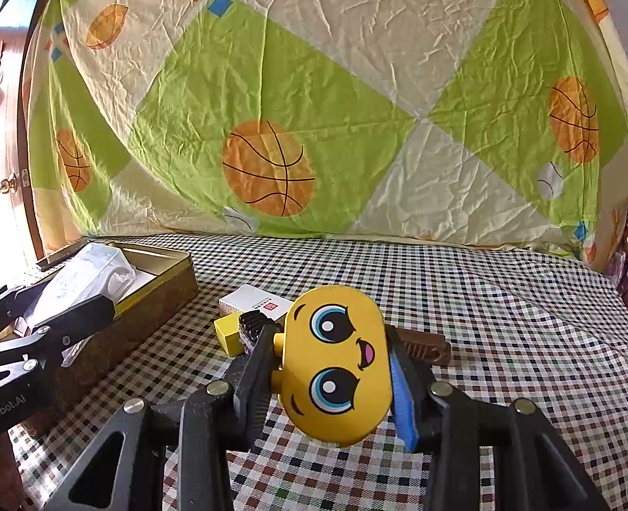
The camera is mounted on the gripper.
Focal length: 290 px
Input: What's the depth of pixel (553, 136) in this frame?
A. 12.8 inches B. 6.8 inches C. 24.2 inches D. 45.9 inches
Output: A
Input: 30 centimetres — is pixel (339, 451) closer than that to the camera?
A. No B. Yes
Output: B
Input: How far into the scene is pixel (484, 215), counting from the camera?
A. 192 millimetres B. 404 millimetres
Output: B
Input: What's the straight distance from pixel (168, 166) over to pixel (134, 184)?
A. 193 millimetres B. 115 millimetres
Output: B
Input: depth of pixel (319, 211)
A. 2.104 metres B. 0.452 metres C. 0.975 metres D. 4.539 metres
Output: B
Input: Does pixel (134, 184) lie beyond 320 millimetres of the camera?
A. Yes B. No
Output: A
